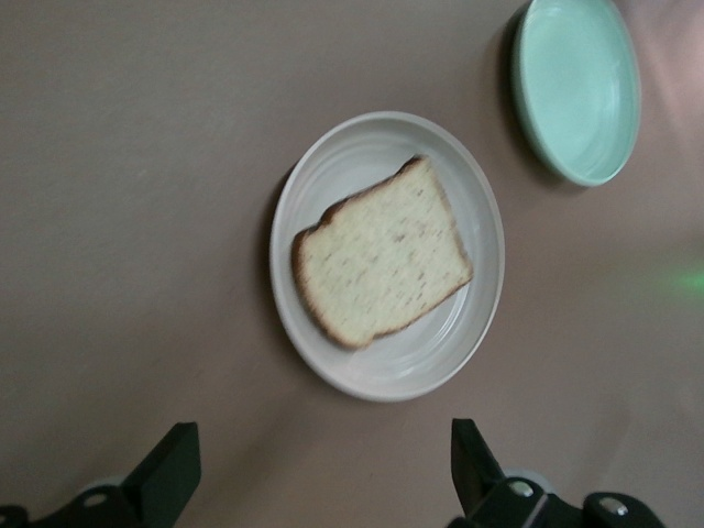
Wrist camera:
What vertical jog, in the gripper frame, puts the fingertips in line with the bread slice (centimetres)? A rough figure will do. Approximately 6 cm up.
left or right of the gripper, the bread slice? The answer is right.
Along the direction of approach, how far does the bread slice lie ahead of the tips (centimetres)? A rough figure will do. About 14 cm, forward only.
